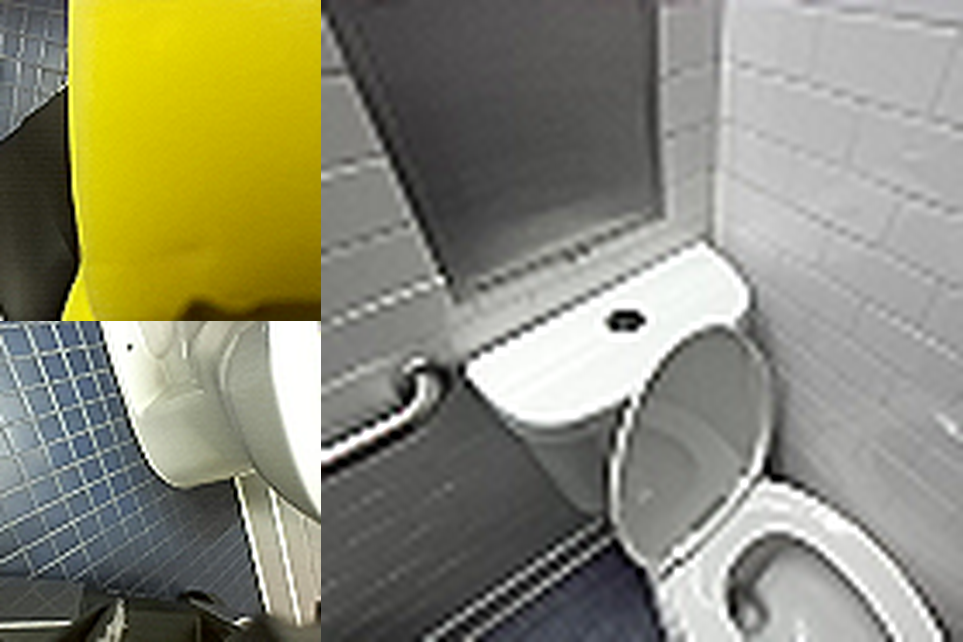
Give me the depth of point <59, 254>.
~33.0 centimetres.
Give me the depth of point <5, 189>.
~35.8 centimetres.
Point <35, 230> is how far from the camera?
~33.9 centimetres.
